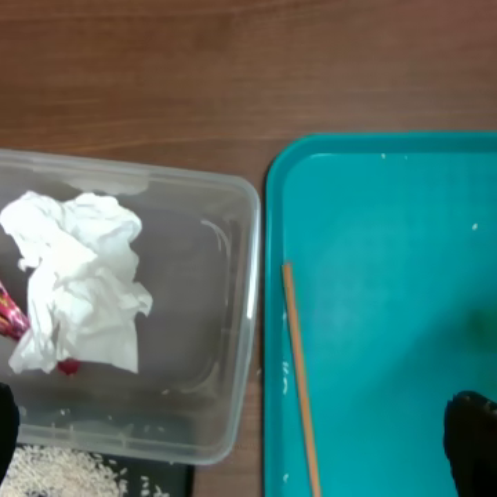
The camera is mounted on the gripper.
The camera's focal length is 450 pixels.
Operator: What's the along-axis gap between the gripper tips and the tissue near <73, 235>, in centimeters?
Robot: 25 centimeters
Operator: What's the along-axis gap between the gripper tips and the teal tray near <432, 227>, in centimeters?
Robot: 28 centimeters
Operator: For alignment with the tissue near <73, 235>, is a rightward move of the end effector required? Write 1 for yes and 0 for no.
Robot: 0
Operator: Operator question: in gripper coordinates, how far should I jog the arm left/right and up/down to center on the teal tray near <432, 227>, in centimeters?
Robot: 17 centimeters right, 8 centimeters down
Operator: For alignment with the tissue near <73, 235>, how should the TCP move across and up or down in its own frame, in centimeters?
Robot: 12 centimeters left, 7 centimeters down
